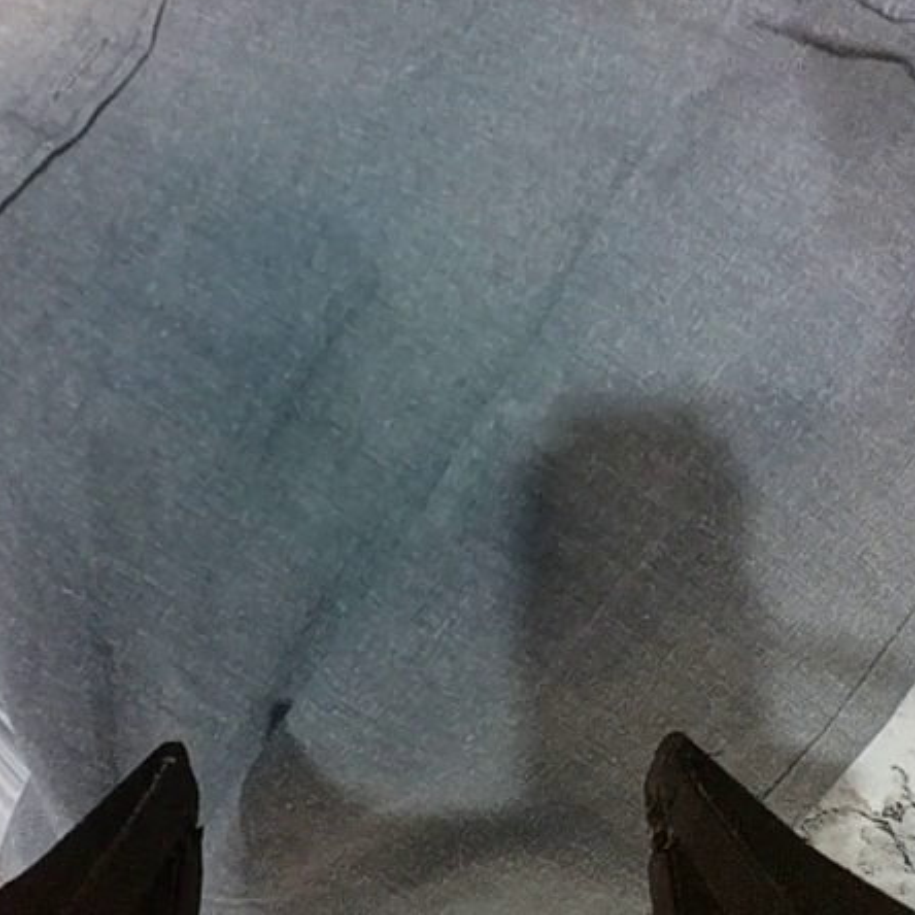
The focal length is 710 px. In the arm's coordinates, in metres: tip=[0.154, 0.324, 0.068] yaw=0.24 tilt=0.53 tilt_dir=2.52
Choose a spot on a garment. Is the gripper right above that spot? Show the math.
Garment: at (444, 367)
Spot straight below the gripper: (480, 697)
Offset right in the image ~ -0.007 m
Offset up in the image ~ 0.060 m
Image right, in the arm's axes = (cos(yaw), sin(yaw)) = (cos(0.24), sin(0.24)) = (0.971, 0.238)
Image up, in the arm's axes = (-sin(yaw), cos(yaw)) = (-0.238, 0.971)
Move = offset right * image right + offset up * image up = -0.007 * (0.971, 0.238) + 0.060 * (-0.238, 0.971) = (-0.021, 0.057) m
Target = tip + move = (0.154, 0.324) + (-0.021, 0.057) = (0.133, 0.381) m
Distance to move = sqrt((-0.021)**2 + 0.057**2) = 0.061 m
Lined up (within 0.02 m)? 0.061 >= 0.02, so no
